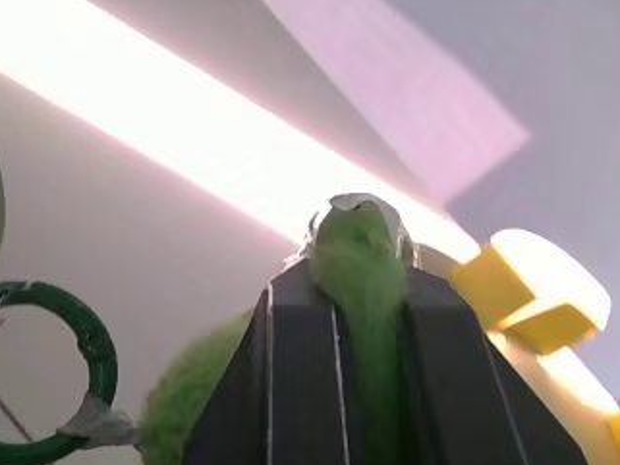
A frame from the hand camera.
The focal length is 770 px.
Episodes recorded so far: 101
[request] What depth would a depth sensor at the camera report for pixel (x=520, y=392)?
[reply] 70 mm
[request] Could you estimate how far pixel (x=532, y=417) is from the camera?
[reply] 68 mm
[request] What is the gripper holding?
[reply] A fuzzy green object
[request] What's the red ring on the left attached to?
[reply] The ring is green, not red; it joins the fuzzy green item.
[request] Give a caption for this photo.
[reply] A dark gripper over a pale surface crossed by a bright band of light, with objects on either side.
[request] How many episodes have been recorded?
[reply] 101 episodes
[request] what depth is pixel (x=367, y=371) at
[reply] 73 mm
